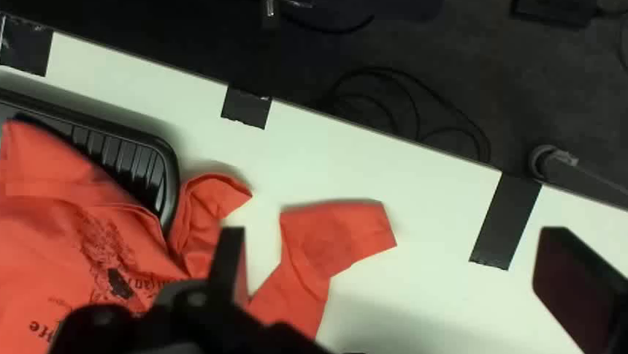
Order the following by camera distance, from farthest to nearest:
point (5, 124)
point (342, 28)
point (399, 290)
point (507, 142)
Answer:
point (507, 142), point (342, 28), point (399, 290), point (5, 124)

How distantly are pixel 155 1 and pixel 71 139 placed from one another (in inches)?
32.91

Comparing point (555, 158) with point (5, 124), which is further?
point (555, 158)

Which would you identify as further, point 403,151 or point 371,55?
point 371,55

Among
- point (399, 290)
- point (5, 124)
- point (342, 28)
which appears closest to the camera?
point (5, 124)

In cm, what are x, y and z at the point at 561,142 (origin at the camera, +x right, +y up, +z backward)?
(64.9, 8.9, -144.9)

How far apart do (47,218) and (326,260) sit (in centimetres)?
31.4

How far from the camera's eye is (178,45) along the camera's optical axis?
52.45 inches

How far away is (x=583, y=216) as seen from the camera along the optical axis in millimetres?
644

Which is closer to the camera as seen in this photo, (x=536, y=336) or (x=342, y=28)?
(x=536, y=336)

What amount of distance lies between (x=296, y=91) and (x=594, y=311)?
1270 mm

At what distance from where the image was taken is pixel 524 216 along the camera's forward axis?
638 millimetres

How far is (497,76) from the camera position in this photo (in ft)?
4.573

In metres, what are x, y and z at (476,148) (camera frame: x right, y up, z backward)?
(0.426, 0.076, -1.438)

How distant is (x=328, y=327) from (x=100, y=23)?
1.018m

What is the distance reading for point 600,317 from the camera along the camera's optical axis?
0.131 metres

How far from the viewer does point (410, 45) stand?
1363 millimetres

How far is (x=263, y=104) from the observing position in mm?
583

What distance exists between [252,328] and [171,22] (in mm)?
1334

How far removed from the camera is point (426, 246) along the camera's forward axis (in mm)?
640

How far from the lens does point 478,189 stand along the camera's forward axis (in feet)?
2.050

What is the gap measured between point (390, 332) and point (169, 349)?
0.593 m

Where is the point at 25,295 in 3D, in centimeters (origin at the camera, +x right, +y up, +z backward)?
(-34.4, -14.1, -61.9)
